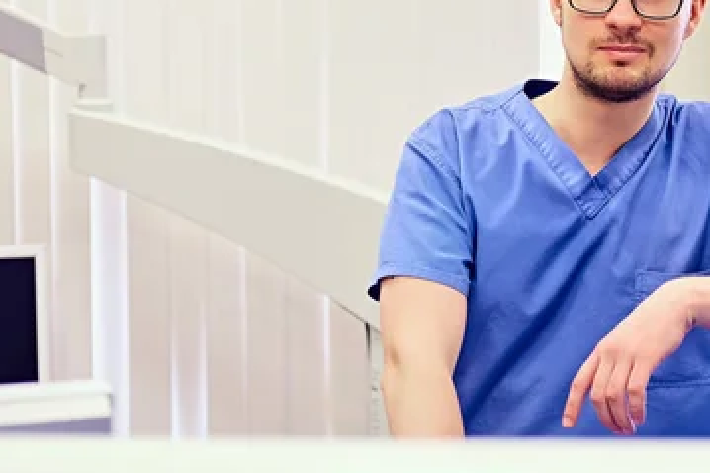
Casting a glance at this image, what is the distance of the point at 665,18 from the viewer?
1.16 meters

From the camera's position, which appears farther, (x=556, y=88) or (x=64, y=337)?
(x=64, y=337)

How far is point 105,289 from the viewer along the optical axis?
2.66 m

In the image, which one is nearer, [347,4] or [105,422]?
[105,422]

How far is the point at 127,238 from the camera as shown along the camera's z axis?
2.64 m

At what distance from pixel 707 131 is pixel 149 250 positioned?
163cm

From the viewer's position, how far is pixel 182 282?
2.66m

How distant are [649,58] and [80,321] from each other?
1809 mm

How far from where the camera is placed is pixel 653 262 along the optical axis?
1.25 metres

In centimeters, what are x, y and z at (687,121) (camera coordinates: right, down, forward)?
(39, -14, 130)

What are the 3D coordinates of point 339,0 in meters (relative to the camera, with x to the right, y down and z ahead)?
(-0.04, -0.55, 2.59)

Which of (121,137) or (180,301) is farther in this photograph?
(180,301)

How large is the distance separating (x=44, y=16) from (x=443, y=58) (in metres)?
0.93

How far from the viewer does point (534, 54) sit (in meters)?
2.69

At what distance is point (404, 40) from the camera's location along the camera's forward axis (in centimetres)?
263

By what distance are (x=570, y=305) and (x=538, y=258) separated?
67 millimetres

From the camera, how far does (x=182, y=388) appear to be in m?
2.69

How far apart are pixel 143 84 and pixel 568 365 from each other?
1600 mm

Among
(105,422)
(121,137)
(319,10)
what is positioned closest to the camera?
(105,422)

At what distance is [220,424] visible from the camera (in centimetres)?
272

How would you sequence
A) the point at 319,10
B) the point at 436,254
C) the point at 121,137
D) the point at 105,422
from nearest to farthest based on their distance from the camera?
the point at 105,422 < the point at 436,254 < the point at 121,137 < the point at 319,10

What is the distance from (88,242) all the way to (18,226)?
0.16 m

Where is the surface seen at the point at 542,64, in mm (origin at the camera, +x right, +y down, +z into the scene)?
(464, -424, 2719)
